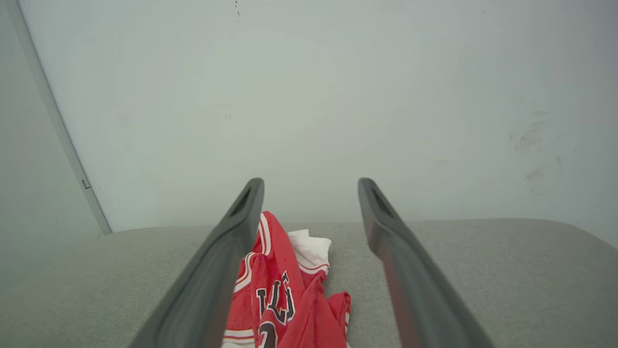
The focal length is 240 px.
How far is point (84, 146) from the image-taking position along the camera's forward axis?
2.686 feet

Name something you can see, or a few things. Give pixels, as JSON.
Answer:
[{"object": "garment", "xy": [284, 295]}]

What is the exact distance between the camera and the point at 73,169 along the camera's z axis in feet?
2.695

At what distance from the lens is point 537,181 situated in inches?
21.38

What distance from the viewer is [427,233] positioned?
0.409 m

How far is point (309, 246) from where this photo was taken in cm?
36.9

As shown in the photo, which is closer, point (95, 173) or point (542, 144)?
point (542, 144)

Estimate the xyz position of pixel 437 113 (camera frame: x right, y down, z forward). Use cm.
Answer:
(30.7, -13.8, 55.2)

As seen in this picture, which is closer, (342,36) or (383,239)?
(383,239)

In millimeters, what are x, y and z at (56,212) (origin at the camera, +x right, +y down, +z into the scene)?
(-861, 141, 762)

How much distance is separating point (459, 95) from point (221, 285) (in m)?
0.632

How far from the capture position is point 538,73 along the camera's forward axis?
19.18 inches

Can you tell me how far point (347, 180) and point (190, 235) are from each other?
409 millimetres

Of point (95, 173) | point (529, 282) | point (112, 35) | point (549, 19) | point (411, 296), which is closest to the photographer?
point (411, 296)

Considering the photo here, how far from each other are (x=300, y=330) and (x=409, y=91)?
0.539 m

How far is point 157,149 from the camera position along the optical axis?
2.467ft

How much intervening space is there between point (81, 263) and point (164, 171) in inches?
13.76

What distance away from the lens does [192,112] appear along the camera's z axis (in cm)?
68.9
